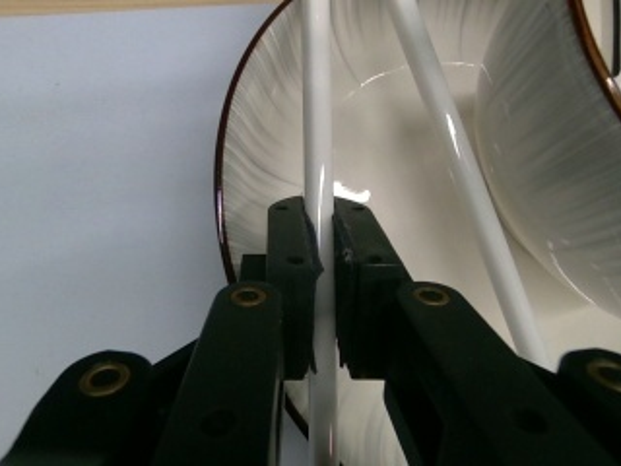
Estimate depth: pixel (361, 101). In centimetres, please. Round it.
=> 14 centimetres.
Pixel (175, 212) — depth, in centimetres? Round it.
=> 12 centimetres.
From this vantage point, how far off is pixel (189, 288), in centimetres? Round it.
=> 12 centimetres.
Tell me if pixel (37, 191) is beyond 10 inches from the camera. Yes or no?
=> No.
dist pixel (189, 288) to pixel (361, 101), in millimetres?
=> 81 millimetres.
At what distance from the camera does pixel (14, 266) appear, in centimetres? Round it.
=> 11 centimetres.
